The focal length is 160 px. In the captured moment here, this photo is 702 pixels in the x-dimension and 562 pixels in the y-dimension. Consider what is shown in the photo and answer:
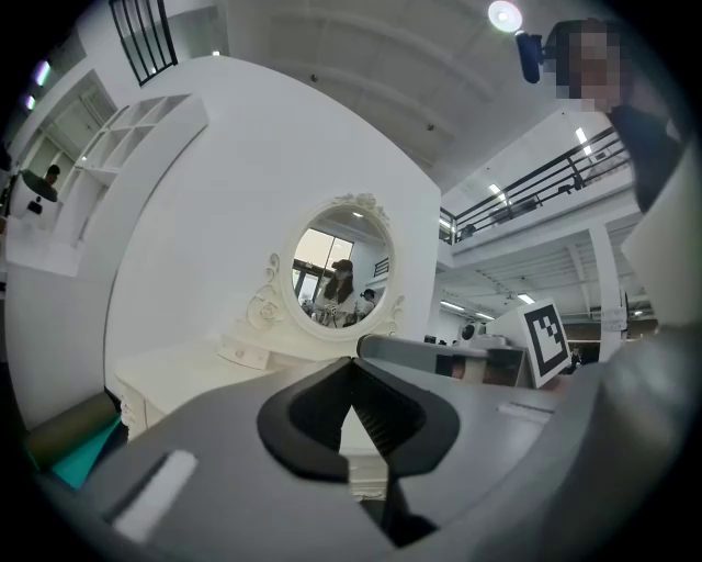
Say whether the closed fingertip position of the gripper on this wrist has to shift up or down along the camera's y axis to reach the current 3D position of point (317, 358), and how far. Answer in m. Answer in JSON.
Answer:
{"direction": "down", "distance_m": 0.265}

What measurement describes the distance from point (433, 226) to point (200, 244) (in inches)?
51.38

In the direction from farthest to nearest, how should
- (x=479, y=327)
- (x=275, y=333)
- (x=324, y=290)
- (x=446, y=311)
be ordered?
(x=446, y=311)
(x=324, y=290)
(x=275, y=333)
(x=479, y=327)

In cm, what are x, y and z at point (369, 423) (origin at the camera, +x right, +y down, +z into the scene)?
(1.2, 9.0, 8.5)

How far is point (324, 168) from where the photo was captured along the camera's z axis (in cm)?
81.4

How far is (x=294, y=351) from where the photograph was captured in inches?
24.02

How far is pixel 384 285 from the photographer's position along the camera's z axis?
2.636 ft

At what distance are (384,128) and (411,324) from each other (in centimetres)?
489.3

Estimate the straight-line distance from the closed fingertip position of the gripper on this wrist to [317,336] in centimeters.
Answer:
57.2

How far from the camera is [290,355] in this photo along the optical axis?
1.900 feet

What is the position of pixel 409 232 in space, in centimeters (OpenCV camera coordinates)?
(32.8, -26.8, 87.2)

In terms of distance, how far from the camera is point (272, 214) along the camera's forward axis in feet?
2.301

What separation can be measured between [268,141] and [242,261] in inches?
29.83

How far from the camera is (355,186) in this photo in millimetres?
852

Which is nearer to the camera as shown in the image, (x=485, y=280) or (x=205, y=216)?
(x=205, y=216)

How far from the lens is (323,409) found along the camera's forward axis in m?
0.076

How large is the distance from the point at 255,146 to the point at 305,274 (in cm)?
83.3

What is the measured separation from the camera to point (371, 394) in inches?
3.31

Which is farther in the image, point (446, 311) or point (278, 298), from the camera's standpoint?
point (446, 311)

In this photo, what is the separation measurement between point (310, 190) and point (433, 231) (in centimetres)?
78.4

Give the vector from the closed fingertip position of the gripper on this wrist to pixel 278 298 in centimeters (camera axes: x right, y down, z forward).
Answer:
(-29.8, 1.8, 51.6)

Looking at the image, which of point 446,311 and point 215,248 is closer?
point 215,248

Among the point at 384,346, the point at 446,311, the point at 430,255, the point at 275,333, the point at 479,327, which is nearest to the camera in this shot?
the point at 384,346

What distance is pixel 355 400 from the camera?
9.8 centimetres

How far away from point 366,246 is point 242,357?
0.708 metres

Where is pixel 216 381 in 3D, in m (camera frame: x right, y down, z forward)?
(-0.510, 0.386, 0.467)

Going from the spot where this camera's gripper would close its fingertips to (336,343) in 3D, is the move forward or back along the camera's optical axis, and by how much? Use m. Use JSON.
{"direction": "forward", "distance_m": 0.552}
